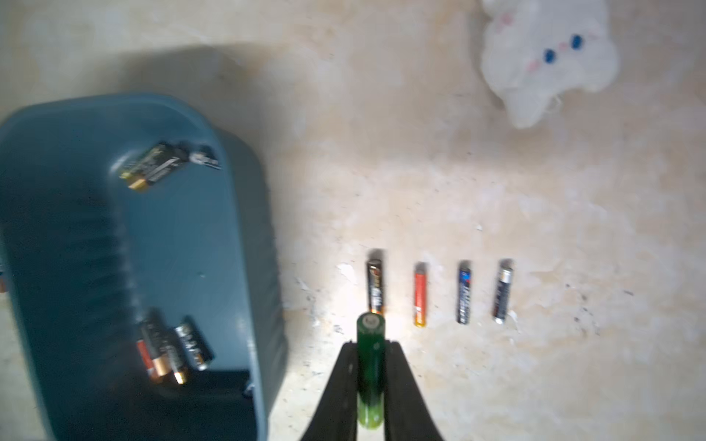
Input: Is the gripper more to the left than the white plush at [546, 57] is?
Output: Yes.
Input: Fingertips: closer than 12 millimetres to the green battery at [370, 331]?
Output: No.
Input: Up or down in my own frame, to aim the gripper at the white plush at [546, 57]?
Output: Up.
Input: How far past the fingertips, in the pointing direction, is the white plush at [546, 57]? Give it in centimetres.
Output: About 10.8 centimetres.
